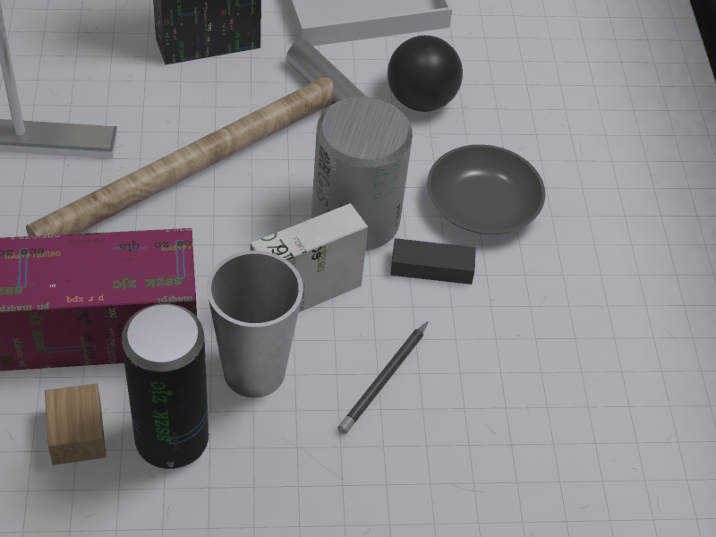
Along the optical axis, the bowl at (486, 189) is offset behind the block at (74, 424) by 0.194 meters.
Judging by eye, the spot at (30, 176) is 1.093 meters from the camera.
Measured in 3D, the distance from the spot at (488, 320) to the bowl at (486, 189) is 0.136 meters.
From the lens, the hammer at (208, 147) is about 1.094 meters away.
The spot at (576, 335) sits 1.029 meters from the camera.
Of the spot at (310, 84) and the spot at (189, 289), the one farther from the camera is the spot at (310, 84).
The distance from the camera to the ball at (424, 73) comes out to 1.120 meters.
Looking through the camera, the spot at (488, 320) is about 1.032 meters away.
